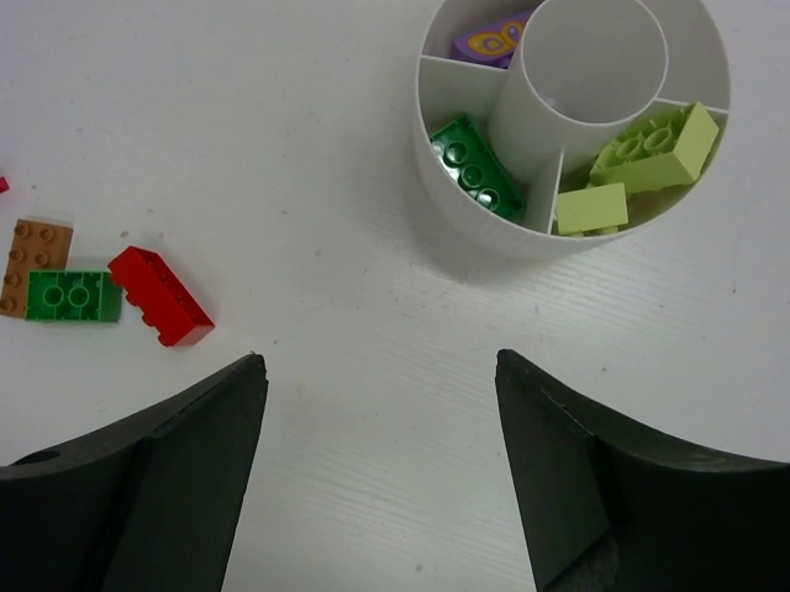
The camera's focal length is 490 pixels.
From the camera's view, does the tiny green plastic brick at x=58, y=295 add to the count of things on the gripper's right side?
No.

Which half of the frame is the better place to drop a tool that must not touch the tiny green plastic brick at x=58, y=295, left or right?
Right.

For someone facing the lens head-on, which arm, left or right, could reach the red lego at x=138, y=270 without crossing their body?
Right.

